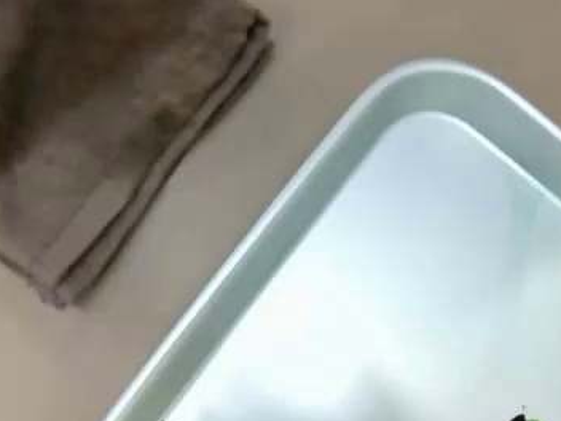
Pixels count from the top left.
Quick one: depth of the point at column 475, row 273? Measure in m.
Answer: 0.258 m
Quick one: depth of the point at column 472, row 115? Measure in m.
Answer: 0.270 m
Quick one: depth of the point at column 494, row 176? Measure in m.
Answer: 0.271 m
Quick one: depth of the point at column 16, row 362? Measure in m.
Answer: 0.237 m
Quick one: depth of the point at column 397, row 78? Measure in m.
Answer: 0.253 m
